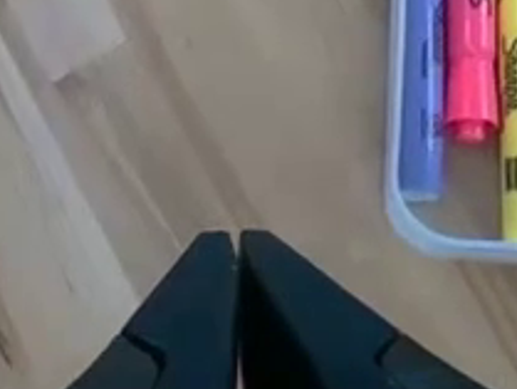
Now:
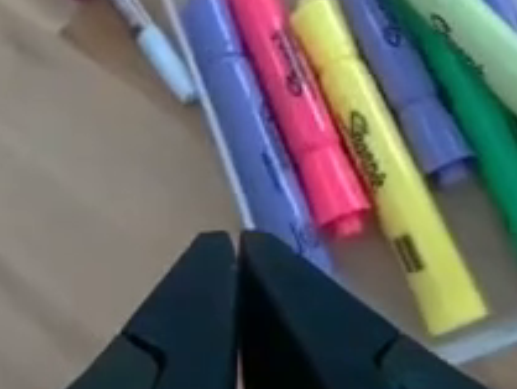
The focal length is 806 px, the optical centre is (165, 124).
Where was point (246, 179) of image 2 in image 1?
[407, 60]
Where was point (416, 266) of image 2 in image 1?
[516, 186]
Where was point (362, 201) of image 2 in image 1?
[492, 116]
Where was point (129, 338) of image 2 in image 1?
on the gripper
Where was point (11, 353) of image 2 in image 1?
[146, 123]
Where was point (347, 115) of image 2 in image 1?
[511, 39]
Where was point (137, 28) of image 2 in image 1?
out of view
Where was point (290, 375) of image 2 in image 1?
on the gripper
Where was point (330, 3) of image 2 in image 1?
out of view
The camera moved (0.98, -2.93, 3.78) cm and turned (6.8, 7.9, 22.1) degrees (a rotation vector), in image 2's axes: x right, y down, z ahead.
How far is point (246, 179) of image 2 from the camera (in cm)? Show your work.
Same point in image 1: (407, 60)
Lens distortion: small
Corrected for the turn = (407, 60) rotated by (-6.8, -7.9, -22.1) degrees = (269, 92)
Shift in y = 92 - 179 = -87 px
Pixels from centre = 92 - 124 = -32 px
Depth = (focal length * move down - pixels from centre * move ahead) / shift = (806 * (-2.93) - (-32) * 3.78) / (-87) = (-2361.58 - (-120.96)) / (-87) = -2240.62 / (-87) = 25.8 cm
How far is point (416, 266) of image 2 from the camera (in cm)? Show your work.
Same point in image 1: (516, 186)
Lens distortion: small
Corrected for the turn = (516, 186) rotated by (-6.8, -7.9, -22.1) degrees = (410, 165)
Shift in y = 165 - 266 = -101 px
Pixels from centre = 165 - 124 = 41 px
Depth = (focal length * move down - pixels from centre * move ahead) / shift = (806 * (-2.93) - 41 * 3.78) / (-101) = (-2361.58 - 154.98) / (-101) = -2516.56 / (-101) = 24.9 cm
